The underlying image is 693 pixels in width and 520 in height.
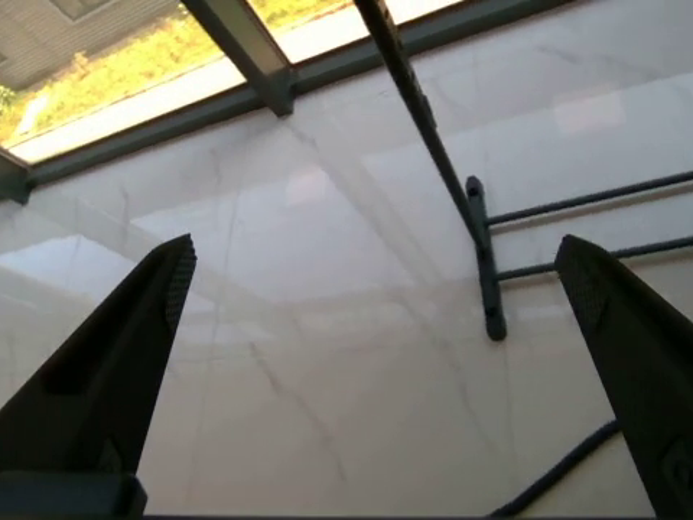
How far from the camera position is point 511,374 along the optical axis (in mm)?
668

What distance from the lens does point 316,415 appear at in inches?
29.54

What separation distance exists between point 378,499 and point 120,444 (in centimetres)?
59.9

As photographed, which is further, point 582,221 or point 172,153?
point 172,153

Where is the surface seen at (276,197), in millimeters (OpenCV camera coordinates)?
(-145, -130, 973)

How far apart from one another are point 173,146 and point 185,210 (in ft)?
0.694

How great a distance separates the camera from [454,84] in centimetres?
93.2

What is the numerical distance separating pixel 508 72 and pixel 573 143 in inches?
7.78

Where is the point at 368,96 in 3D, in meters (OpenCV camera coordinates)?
(0.047, -0.344, 0.987)

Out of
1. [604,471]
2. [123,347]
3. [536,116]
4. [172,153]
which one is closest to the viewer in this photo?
[123,347]

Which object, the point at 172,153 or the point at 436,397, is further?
the point at 172,153

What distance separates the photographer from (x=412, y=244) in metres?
0.810

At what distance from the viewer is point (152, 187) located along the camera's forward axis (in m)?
1.155

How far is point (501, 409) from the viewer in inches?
25.75

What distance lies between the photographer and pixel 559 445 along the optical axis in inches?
24.61

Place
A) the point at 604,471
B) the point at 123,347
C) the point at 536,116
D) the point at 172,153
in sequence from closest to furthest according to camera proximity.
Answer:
the point at 123,347, the point at 604,471, the point at 536,116, the point at 172,153

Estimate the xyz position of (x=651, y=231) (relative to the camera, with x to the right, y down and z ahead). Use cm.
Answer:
(45.0, -4.2, 70.1)

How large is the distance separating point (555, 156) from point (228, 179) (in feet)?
2.181

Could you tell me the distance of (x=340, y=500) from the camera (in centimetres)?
68.5

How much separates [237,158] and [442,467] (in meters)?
0.766

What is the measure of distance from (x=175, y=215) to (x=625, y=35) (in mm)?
958

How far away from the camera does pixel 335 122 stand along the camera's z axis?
0.990 m
